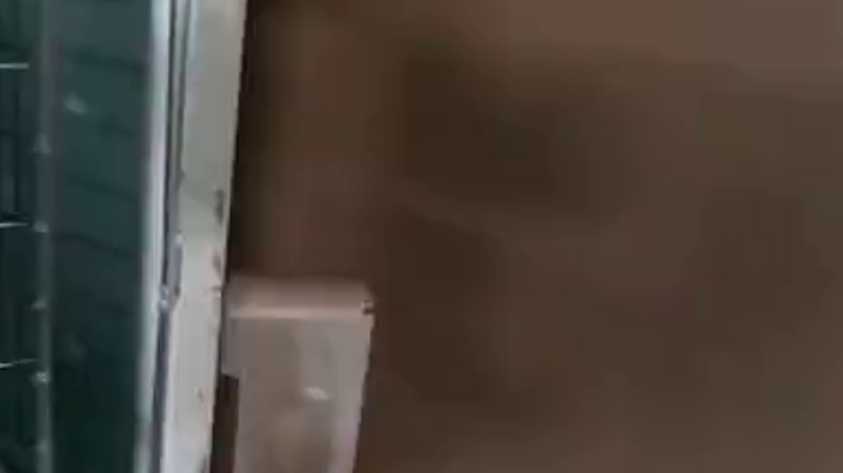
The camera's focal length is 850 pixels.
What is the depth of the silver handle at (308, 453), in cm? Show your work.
Real span ≈ 2.2 cm
Edge pixels: (234, 453), (352, 454)
Span in pixels = √((352 - 234)² + (454 - 453)²) = 118 px
Distance = focal length · real span / span in pixels = 850 · 2.2 / 118 = 15.8 cm
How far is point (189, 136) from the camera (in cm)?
14.6
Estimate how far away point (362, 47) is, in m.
0.253
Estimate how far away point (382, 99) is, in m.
0.255
